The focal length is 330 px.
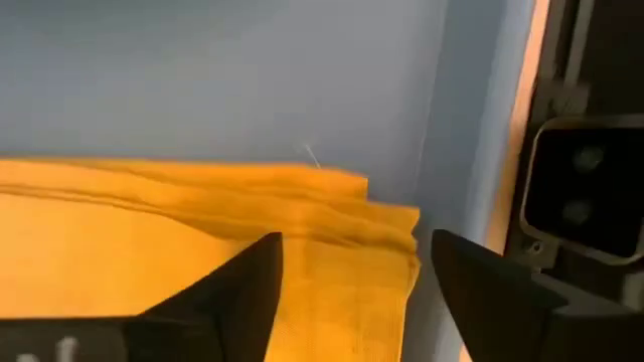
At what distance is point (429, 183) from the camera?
113mm

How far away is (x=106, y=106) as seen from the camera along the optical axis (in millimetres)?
99

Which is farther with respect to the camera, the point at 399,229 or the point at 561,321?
the point at 399,229

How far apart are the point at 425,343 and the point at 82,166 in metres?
0.126

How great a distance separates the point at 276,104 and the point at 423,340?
94 millimetres

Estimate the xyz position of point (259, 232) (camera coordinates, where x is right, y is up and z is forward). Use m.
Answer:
(-0.022, -0.016, 0.109)

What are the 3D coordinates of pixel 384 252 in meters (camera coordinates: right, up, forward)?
(0.021, -0.023, 0.112)

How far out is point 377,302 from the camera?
0.111 metres

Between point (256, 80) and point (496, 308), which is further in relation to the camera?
point (256, 80)

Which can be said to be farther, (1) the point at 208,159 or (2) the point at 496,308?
(1) the point at 208,159

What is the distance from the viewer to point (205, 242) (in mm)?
108

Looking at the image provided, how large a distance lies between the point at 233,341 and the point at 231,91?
0.073m

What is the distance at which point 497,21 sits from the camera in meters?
0.093

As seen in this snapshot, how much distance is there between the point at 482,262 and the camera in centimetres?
7.9

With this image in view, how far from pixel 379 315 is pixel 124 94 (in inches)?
4.29

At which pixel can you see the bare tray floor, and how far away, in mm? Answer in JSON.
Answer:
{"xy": [362, 113], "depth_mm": 109}

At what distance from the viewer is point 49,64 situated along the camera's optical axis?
96 mm

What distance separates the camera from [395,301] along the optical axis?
0.111 m
